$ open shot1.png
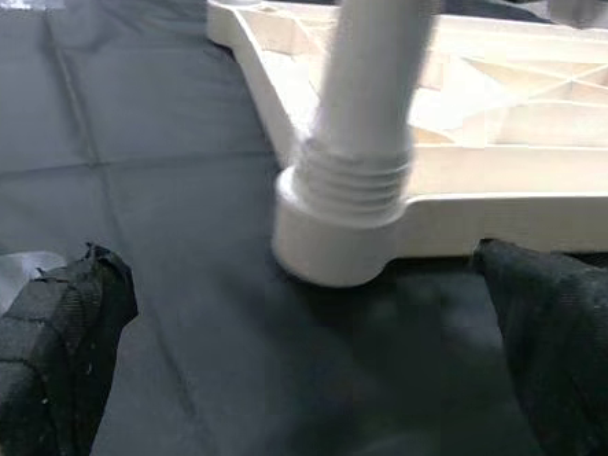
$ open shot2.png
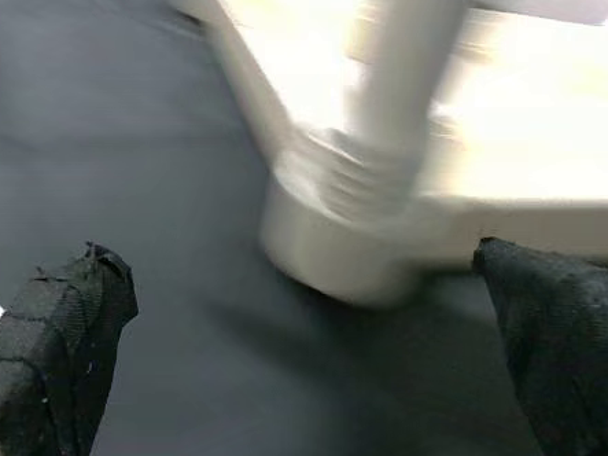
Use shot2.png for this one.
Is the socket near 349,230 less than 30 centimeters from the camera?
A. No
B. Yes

B. Yes

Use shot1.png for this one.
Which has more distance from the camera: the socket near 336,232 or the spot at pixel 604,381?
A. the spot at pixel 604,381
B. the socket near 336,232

B. the socket near 336,232

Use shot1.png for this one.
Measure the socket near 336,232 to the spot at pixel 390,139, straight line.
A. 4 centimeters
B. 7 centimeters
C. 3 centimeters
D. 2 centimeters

A. 4 centimeters

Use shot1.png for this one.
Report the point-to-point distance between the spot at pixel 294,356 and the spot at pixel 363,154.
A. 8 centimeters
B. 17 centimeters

A. 8 centimeters

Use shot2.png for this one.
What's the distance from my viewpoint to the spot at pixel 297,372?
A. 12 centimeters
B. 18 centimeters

B. 18 centimeters

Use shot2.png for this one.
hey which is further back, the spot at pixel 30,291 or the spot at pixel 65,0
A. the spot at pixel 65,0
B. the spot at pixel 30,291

A. the spot at pixel 65,0

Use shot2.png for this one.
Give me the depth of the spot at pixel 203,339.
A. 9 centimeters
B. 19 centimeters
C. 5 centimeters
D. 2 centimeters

B. 19 centimeters

